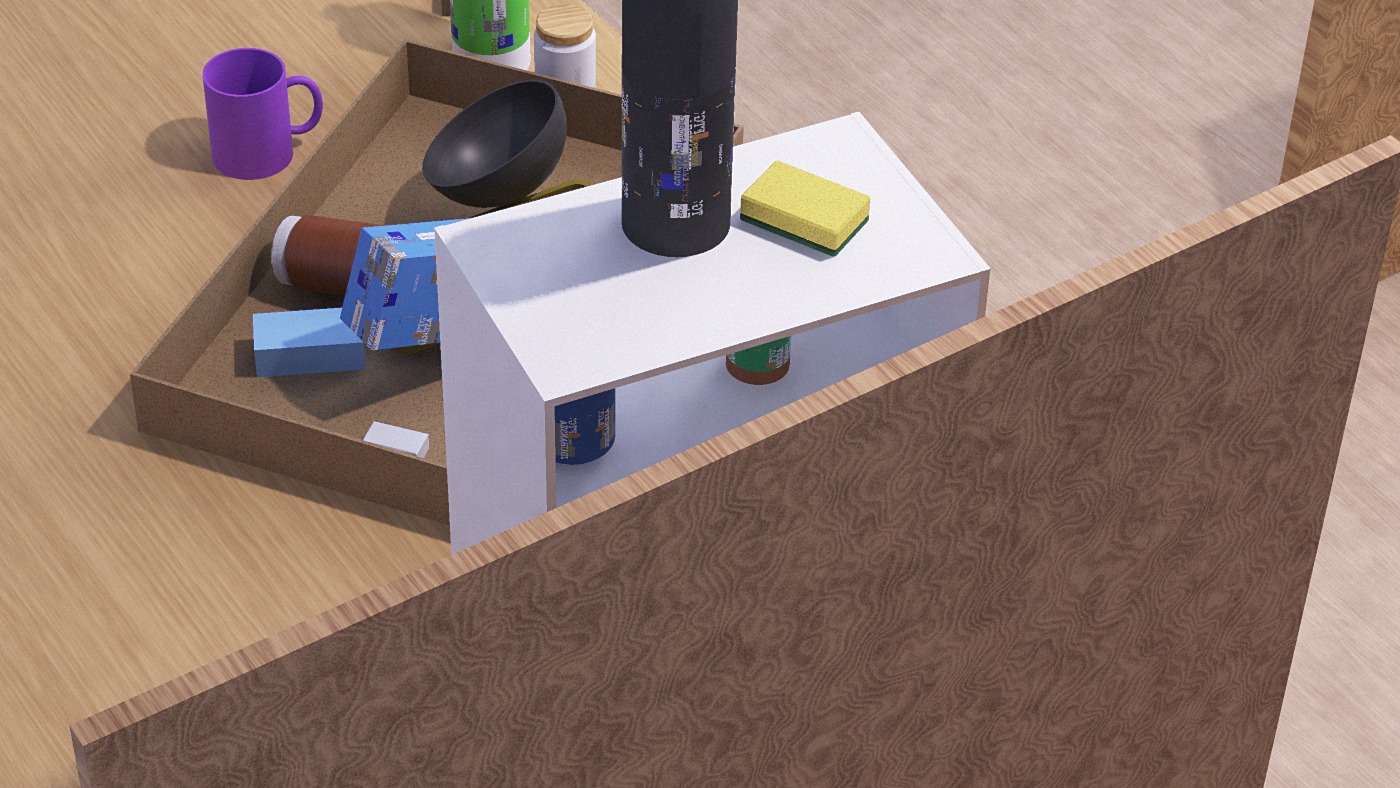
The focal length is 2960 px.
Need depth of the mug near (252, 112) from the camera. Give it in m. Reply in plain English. Looks like 3.13 m.
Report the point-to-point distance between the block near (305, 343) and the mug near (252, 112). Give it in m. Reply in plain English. Best guess: 0.33 m.
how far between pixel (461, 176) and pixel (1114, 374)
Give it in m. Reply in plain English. I get 1.03 m.
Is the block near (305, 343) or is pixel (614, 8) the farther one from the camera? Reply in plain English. The more distant is pixel (614, 8).
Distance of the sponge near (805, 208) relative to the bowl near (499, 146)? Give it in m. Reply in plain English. About 0.83 m apart.
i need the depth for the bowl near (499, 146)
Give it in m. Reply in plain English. I'd estimate 3.13 m.
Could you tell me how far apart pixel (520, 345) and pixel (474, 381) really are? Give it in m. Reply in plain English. About 0.13 m apart.
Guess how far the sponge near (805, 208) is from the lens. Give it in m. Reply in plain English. It's about 2.36 m away.
